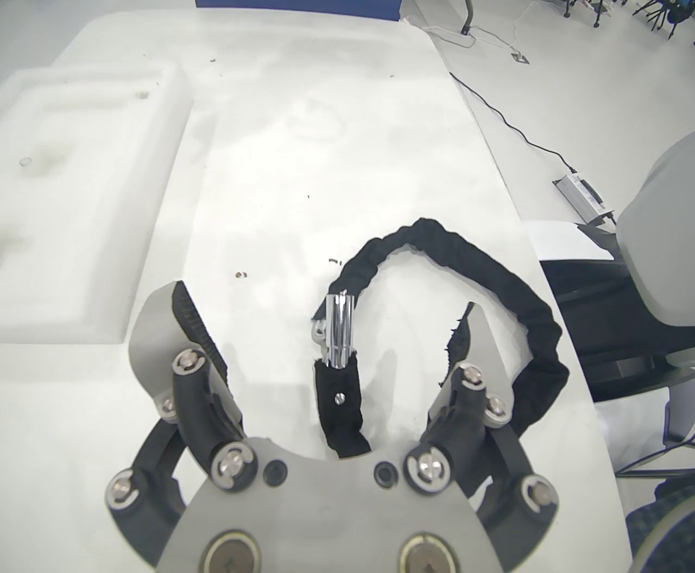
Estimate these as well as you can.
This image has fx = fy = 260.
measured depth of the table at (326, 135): 30 centimetres
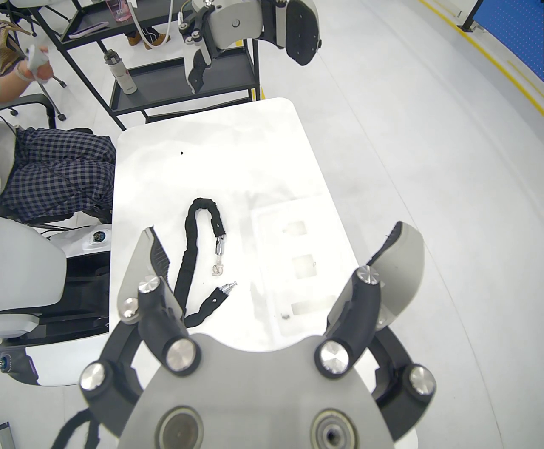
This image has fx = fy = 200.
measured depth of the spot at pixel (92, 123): 148 centimetres
